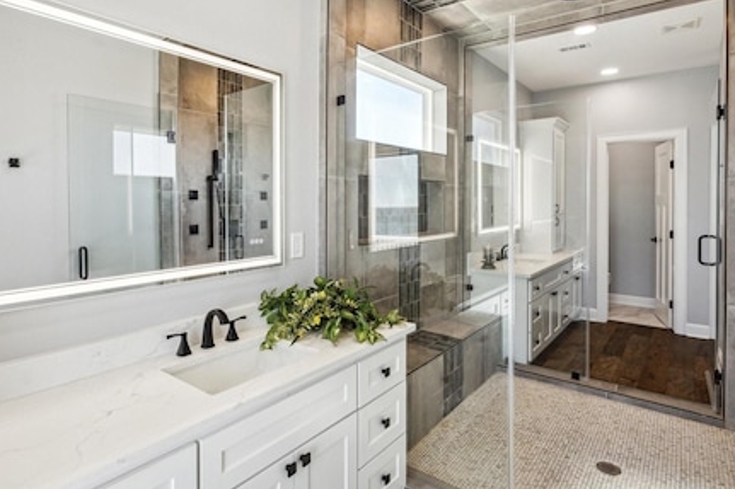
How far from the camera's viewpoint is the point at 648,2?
100 inches

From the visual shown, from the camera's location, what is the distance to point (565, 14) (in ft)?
9.10

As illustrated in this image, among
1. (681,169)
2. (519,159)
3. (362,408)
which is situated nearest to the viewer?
(362,408)

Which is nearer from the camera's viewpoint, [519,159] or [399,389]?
[399,389]

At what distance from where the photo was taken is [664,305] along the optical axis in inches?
201

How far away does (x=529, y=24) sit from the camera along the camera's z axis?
113 inches

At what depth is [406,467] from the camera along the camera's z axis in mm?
2146

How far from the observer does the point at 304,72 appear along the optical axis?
2.03m

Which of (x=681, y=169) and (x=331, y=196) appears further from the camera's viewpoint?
(x=681, y=169)

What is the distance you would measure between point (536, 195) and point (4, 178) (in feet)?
10.3

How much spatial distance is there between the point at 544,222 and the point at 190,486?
10.3ft

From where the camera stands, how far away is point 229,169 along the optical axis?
5.65ft

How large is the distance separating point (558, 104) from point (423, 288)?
2864 mm

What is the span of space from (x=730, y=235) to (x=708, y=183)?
2.20 m

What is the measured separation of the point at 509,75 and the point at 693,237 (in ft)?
11.0

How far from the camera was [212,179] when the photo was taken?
65.5 inches

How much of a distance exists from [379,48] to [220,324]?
1741mm

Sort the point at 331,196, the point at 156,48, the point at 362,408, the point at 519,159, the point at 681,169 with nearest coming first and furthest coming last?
the point at 156,48, the point at 362,408, the point at 331,196, the point at 519,159, the point at 681,169

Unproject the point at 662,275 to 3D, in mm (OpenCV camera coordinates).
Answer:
(3392, 310, 5117)

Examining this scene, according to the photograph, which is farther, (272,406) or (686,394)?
(686,394)

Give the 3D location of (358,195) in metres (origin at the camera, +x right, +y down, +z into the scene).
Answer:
(-0.05, -0.29, 2.34)

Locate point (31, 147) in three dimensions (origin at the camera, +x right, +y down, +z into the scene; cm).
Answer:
(-98, -29, 117)

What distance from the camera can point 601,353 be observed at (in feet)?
13.4
